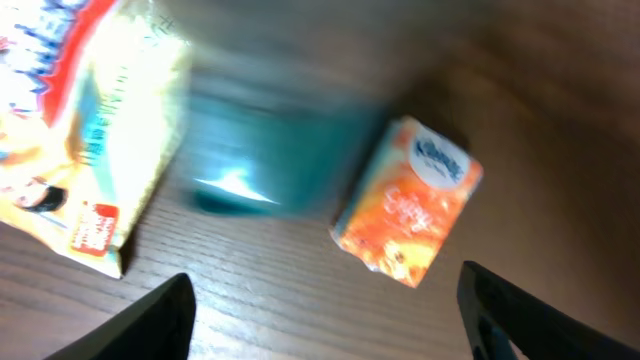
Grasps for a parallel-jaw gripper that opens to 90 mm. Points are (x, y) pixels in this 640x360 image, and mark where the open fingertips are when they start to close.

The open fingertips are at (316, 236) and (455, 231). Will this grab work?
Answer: Yes

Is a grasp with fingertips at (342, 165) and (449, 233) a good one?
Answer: Yes

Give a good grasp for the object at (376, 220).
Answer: [[327, 180], [457, 237]]

